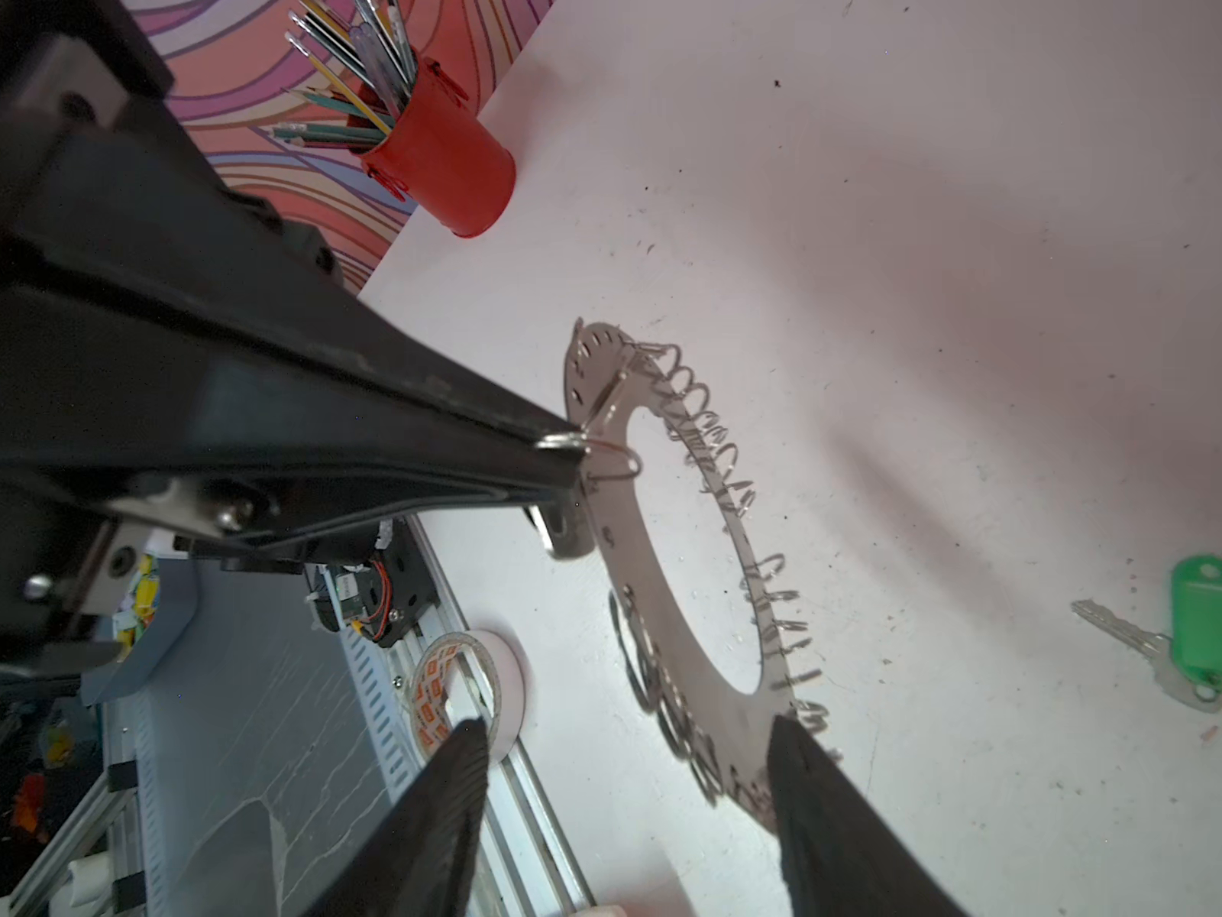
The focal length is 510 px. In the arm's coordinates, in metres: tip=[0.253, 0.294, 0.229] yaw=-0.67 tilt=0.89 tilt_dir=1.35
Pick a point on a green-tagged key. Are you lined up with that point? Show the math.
Green-tagged key: at (1210, 584)
Where the gripper would land, going straight down: (814, 678)
Offset right in the picture ≈ 0.163 m
Offset up in the picture ≈ 0.041 m
Picture right, in the arm's axes = (cos(yaw), sin(yaw)) = (cos(-0.67), sin(-0.67)) = (0.784, -0.621)
Picture up, in the arm's axes = (-sin(yaw), cos(yaw)) = (0.621, 0.784)
Move = offset right × picture right + offset up × picture up = 0.163 × (0.784, -0.621) + 0.041 × (0.621, 0.784) = (0.153, -0.069) m
New position = tip + move = (0.253, 0.294) + (0.153, -0.069) = (0.406, 0.225) m
Distance to move = √(0.153² + (-0.069)²) = 0.168 m
Lined up (within 0.02 m)? 0.168 ≥ 0.02, so no
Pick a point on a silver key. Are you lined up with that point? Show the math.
Silver key: at (1155, 644)
Where the gripper would land, going straight down: (814, 678)
Offset right in the picture ≈ 0.142 m
Offset up in the picture ≈ 0.018 m
Picture right, in the arm's axes = (cos(yaw), sin(yaw)) = (cos(-0.67), sin(-0.67)) = (0.784, -0.621)
Picture up, in the arm's axes = (-sin(yaw), cos(yaw)) = (0.621, 0.784)
Move = offset right × picture right + offset up × picture up = 0.142 × (0.784, -0.621) + 0.018 × (0.621, 0.784) = (0.123, -0.074) m
New position = tip + move = (0.253, 0.294) + (0.123, -0.074) = (0.376, 0.220) m
Distance to move = √(0.123² + (-0.074)²) = 0.144 m
Lined up (within 0.02 m)? 0.144 ≥ 0.02, so no
